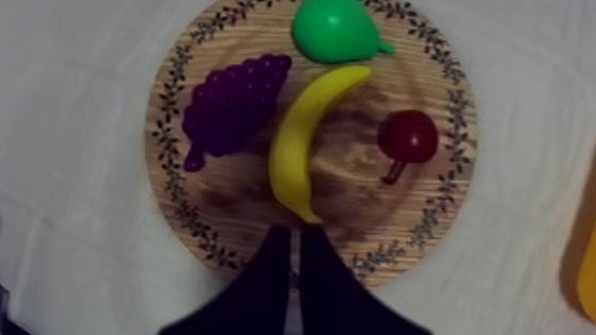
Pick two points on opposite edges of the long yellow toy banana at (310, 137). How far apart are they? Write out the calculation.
Real size ≈ 12.3 cm
Opposite edges: (287, 208), (334, 70)
Size in the image = √((334 − 287)² + (208 − 70)²) = 146 px
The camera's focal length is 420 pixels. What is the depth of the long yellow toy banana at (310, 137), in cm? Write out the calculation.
Depth = focal length × real size / size in the image = 420 × 12.3 / 146 = 35.4 cm
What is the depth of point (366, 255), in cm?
36.1
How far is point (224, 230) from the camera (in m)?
0.366
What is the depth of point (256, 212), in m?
0.371
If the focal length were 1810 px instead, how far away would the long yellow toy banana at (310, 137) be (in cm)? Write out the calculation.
Depth = focal length × real size / size in the image = 1810 × 12.3 / 146 = 152.5 cm
